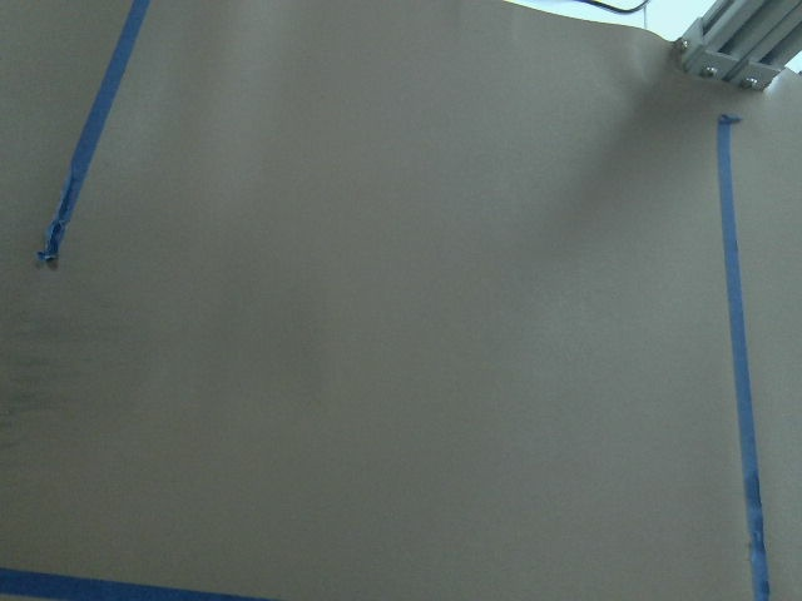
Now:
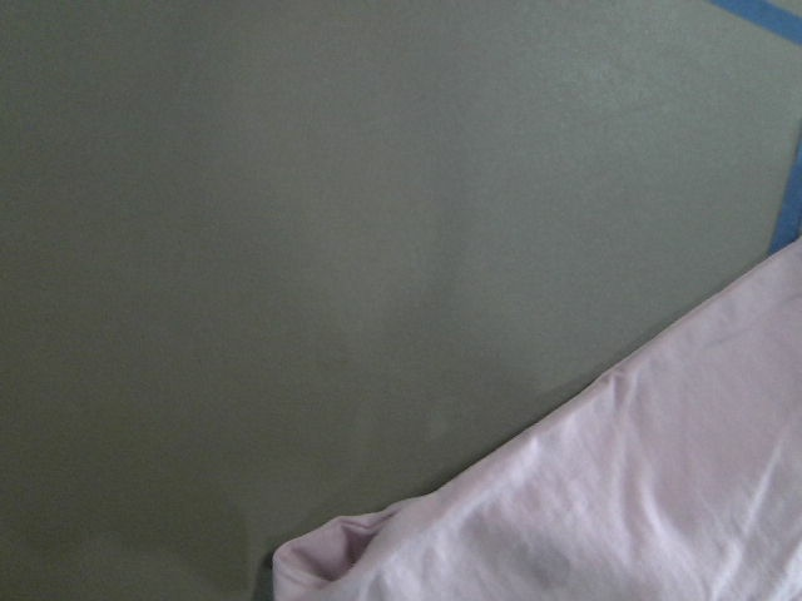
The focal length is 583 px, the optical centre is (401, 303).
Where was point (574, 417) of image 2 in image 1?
out of view
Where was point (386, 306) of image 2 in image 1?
out of view
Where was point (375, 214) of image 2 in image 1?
out of view
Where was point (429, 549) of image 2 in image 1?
out of view
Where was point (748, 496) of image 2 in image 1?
out of view
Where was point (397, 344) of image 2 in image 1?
out of view
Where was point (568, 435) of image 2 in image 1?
out of view
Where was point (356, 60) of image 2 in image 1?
out of view
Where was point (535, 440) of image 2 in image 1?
out of view
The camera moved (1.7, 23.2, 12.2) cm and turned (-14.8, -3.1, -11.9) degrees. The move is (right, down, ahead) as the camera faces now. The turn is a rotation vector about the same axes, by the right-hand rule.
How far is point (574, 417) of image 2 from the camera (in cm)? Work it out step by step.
Match in image 1: out of view, so can't triangulate
Estimated depth: about 18.1 cm
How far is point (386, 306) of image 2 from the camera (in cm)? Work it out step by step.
Match in image 1: out of view, so can't triangulate
Estimated depth: about 17.5 cm
